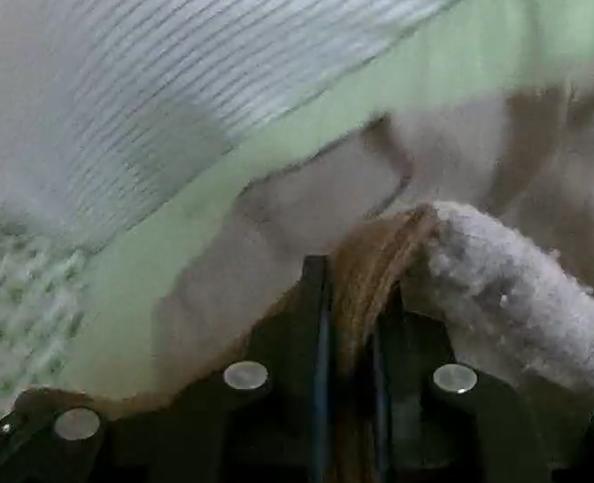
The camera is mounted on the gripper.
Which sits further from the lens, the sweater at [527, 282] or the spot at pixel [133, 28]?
I think the spot at pixel [133, 28].

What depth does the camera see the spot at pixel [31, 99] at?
I'd estimate 43.4cm.

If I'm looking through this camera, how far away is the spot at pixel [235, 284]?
I'd estimate 43.2cm.

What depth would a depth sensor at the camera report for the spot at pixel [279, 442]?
It's roughly 7.6cm from the lens.

